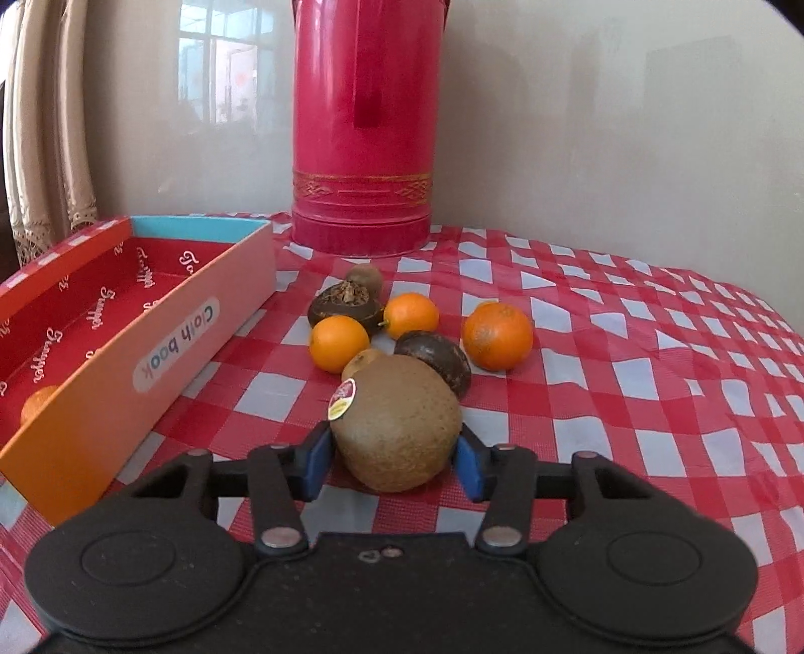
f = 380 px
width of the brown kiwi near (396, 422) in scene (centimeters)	4
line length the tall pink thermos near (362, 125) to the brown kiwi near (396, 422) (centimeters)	25
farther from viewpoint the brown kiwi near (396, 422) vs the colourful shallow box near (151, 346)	colourful shallow box
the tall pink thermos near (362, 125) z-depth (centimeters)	27
